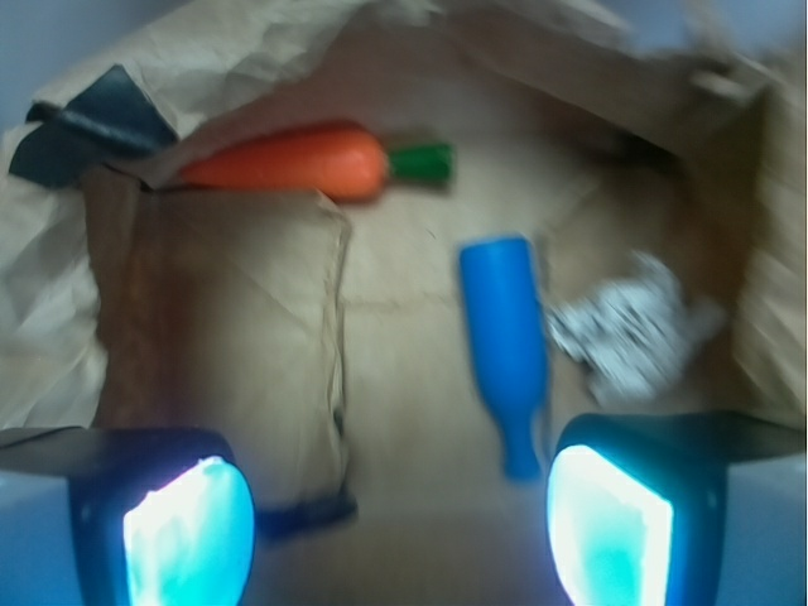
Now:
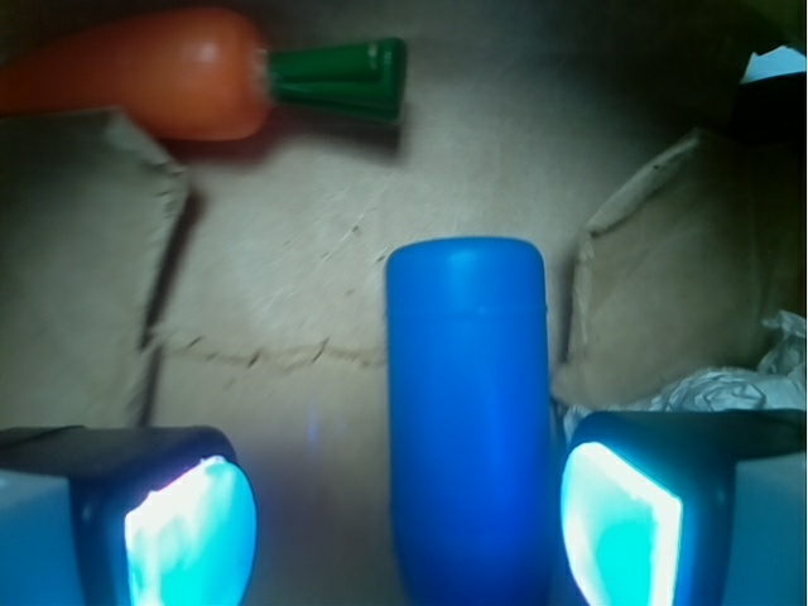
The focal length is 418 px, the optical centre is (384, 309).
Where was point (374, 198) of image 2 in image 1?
[440, 217]
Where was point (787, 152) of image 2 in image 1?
[653, 169]
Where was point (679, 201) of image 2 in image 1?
[595, 203]
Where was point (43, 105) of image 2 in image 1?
[263, 186]
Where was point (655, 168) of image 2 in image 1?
[579, 192]
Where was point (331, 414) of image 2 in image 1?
[433, 329]
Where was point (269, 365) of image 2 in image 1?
[400, 309]
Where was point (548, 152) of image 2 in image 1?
[527, 183]
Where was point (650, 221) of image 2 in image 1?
[581, 215]
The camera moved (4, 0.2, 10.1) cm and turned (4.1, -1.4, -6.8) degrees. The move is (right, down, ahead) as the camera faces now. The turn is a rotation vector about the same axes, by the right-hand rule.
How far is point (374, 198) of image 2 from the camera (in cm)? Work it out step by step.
In image 1: (440, 217)
Lens distortion: small
Corrected for the turn = (440, 217) rotated by (-4.1, 1.4, 6.8) degrees = (458, 255)
Parallax in x = 458 − 374 = 84 px
Pixels from centre = 458 − 384 = 74 px
Depth = (focal length × move right − pixels from centre × move ahead) ÷ parallax = (418 × 4 − 74 × 10.1) ÷ 84 = (1672 − 747.4) ÷ 84 = 924.6 ÷ 84 = 11.0 cm
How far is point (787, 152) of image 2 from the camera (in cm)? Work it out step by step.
In image 1: (653, 169)
Lens distortion: too large to triangulate
Estimated depth ≈ 9.2 cm
